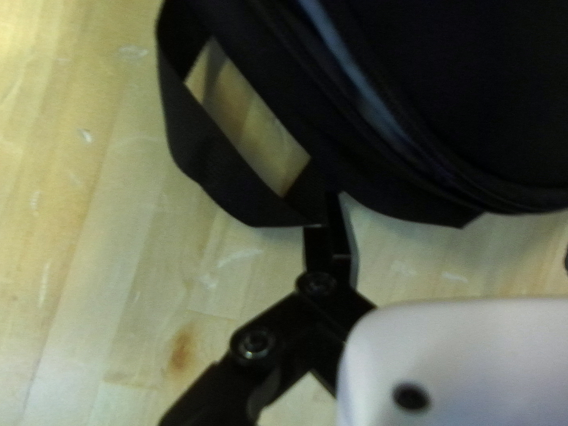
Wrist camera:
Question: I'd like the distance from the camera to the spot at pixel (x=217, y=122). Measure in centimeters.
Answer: I'd say 20.2 cm.

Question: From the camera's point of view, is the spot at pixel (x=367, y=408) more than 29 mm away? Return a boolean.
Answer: true

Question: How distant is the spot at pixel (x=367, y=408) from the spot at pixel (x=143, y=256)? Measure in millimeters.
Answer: Somewhere around 158 mm.

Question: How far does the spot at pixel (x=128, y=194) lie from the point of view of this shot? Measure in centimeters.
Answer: It's about 19.5 cm away.

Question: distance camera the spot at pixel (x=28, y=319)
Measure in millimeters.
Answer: Estimated at 190 mm.

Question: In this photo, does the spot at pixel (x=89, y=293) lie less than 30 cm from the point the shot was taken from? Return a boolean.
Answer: true

